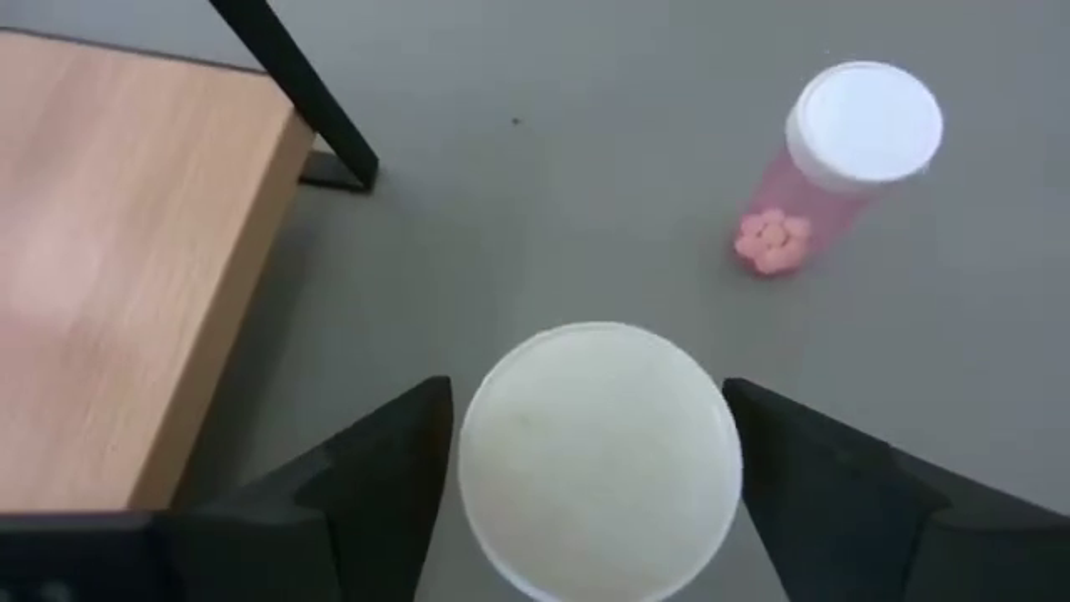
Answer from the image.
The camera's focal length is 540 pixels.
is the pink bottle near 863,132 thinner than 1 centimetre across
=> No
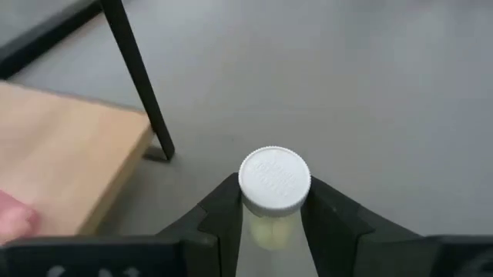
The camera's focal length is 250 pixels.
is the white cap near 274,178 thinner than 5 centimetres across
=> Yes
